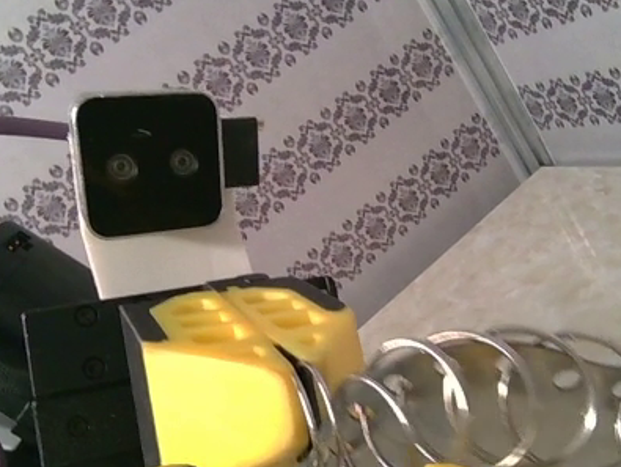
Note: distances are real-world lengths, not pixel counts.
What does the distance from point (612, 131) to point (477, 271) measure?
237mm

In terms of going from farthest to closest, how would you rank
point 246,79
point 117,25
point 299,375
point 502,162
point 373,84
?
point 502,162
point 373,84
point 246,79
point 117,25
point 299,375

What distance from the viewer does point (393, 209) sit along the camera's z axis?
83.6 cm

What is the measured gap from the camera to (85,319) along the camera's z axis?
17.6cm

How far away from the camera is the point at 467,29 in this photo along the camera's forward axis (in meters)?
0.820

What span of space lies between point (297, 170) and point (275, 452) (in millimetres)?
682

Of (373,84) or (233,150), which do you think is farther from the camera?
(373,84)

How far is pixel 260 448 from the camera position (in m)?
0.116

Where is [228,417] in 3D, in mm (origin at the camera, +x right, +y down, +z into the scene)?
(-16, 36, 119)

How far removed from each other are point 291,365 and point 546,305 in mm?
523

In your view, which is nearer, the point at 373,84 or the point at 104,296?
the point at 104,296

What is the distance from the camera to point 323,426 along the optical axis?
11.4 centimetres

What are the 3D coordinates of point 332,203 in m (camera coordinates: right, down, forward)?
(0.028, -0.038, 0.806)

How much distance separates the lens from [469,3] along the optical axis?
0.806m

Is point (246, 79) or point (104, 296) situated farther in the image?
point (246, 79)

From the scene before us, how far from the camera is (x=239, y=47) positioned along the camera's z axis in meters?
0.745

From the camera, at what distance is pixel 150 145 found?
182mm

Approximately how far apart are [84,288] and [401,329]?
19.82 inches

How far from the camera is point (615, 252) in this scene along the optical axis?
59.0cm

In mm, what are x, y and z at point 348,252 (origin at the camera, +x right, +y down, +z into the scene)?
(50, 25, 819)

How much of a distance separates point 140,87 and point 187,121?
56.5cm

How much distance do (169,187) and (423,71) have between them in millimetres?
702

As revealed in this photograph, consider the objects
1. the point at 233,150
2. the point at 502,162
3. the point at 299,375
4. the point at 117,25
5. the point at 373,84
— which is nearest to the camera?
the point at 299,375
